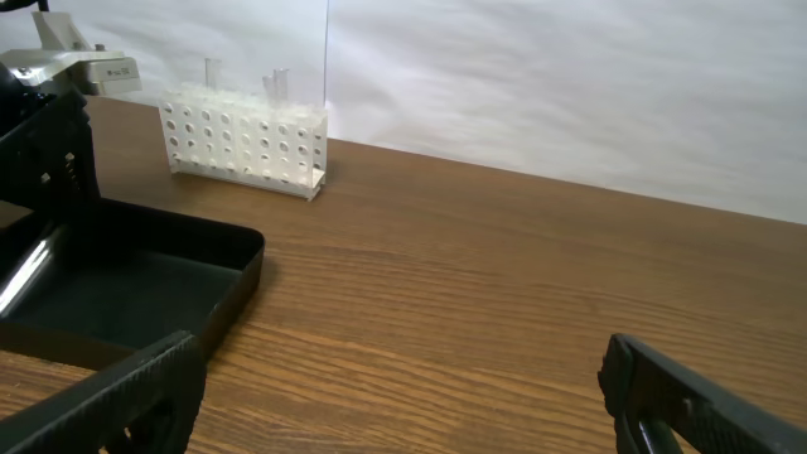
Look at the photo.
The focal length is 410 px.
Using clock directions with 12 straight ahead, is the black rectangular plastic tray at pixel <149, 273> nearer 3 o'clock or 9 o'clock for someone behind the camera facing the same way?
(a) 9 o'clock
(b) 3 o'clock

a

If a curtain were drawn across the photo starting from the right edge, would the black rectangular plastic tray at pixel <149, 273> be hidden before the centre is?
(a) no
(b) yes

a

